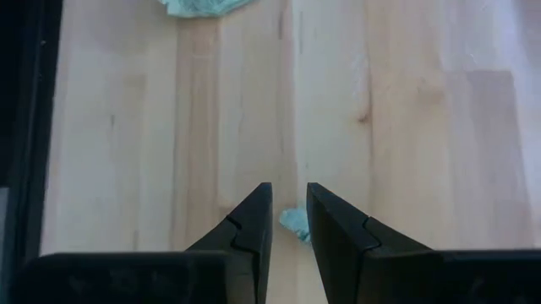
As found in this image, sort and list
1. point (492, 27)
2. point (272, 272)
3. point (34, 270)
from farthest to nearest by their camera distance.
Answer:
1. point (492, 27)
2. point (272, 272)
3. point (34, 270)

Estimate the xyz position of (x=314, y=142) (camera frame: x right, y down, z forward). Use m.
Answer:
(0.026, -0.004, 0.155)

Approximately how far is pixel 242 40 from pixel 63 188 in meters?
0.130

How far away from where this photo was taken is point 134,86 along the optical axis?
158 millimetres

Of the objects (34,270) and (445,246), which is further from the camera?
(445,246)

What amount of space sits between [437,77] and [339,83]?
0.059 metres

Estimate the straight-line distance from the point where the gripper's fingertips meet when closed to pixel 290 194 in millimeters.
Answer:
42

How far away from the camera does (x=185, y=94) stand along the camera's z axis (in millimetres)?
158

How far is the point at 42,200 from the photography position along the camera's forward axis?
0.149 m

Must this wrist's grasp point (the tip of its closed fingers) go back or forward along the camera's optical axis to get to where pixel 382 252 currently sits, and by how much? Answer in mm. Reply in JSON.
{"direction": "back", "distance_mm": 52}

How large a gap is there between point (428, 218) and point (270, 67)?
0.400 feet

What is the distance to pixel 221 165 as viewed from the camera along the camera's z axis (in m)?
0.152

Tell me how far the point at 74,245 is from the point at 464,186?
0.215 m

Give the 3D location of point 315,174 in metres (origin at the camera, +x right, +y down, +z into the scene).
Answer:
(0.026, 0.013, 0.152)

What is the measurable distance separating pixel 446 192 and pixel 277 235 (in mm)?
97

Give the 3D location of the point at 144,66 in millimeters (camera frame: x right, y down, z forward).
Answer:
(-72, -49, 160)

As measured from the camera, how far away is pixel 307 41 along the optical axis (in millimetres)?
163

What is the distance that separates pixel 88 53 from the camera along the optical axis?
160 mm

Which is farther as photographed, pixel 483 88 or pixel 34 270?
pixel 483 88

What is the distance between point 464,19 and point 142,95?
198mm

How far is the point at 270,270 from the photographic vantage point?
0.474 ft

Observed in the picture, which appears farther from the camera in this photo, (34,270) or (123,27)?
(123,27)

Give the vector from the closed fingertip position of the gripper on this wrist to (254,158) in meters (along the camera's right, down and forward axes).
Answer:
(-0.019, -0.014, 0.044)

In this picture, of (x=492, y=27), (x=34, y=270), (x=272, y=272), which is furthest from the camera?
(x=492, y=27)

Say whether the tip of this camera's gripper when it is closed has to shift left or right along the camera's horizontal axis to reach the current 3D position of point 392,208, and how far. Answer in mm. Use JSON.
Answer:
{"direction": "right", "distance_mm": 57}

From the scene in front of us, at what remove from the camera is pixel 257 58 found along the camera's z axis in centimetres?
16.1

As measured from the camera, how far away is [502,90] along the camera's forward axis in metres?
0.160
